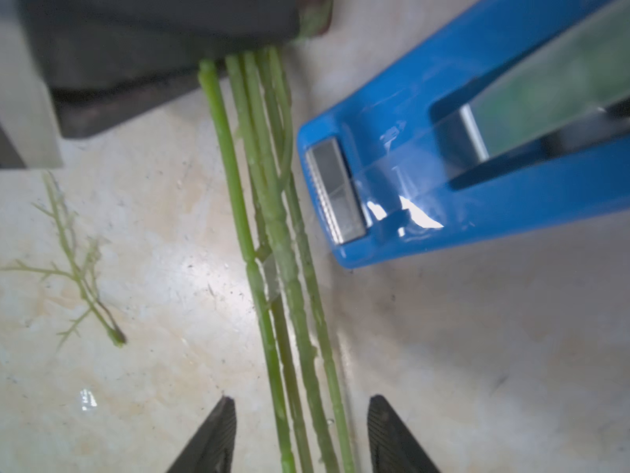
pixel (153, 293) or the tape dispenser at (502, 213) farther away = pixel (153, 293)
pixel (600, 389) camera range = 10.5 centimetres
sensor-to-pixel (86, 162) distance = 13.3 centimetres
